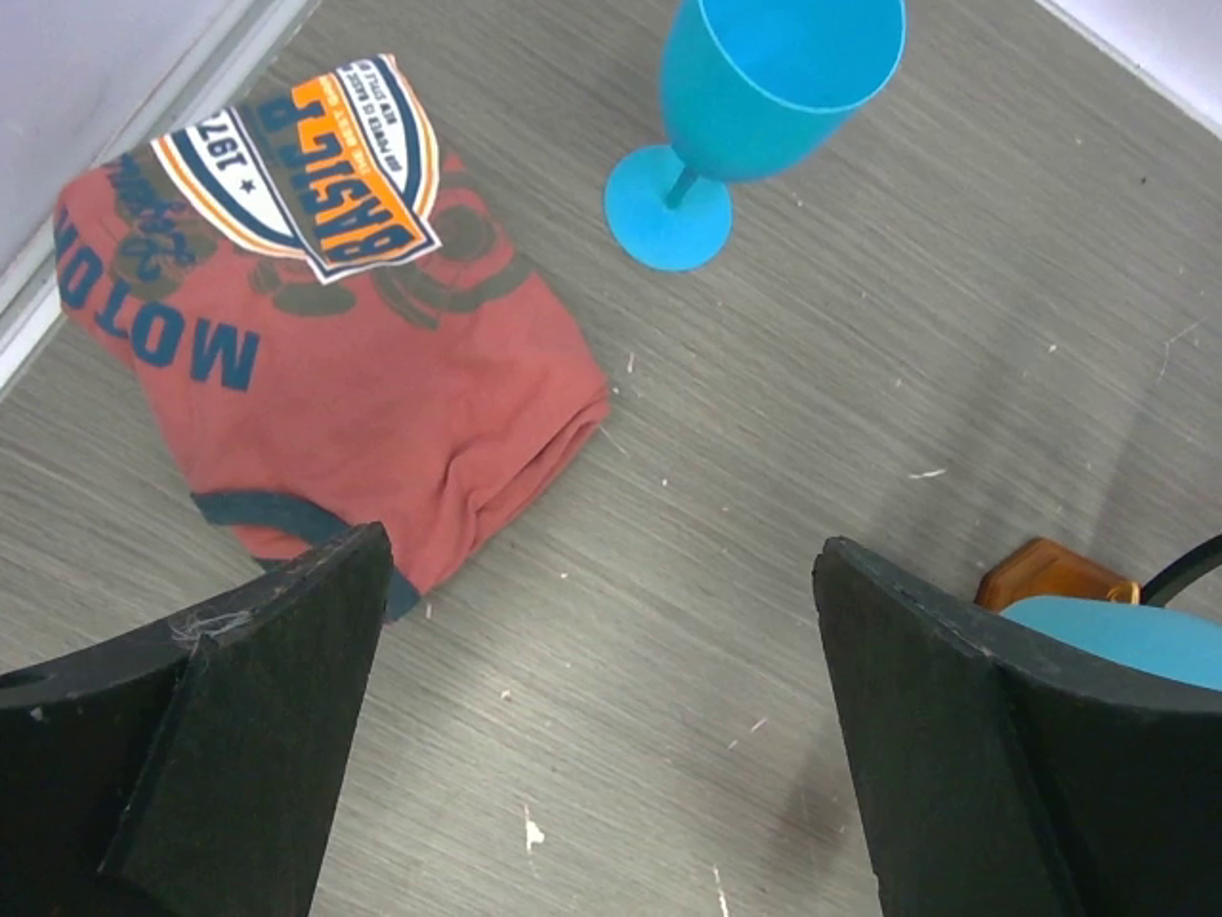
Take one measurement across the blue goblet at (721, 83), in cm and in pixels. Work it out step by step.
Actual span: about 6.9 cm
Endpoints: (671, 33), (798, 160)
Apparent span = sqrt((798 - 671)^2 + (160 - 33)^2) = 180 px
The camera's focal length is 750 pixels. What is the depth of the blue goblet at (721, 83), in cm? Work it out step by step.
Distance = focal length * actual span / apparent span = 750 * 6.9 / 180 = 28.8 cm
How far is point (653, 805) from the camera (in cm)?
38.1
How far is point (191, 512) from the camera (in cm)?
35.4
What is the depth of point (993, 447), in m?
0.446
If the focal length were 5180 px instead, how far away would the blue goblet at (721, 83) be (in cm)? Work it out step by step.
Distance = focal length * actual span / apparent span = 5180 * 6.9 / 180 = 198.6 cm
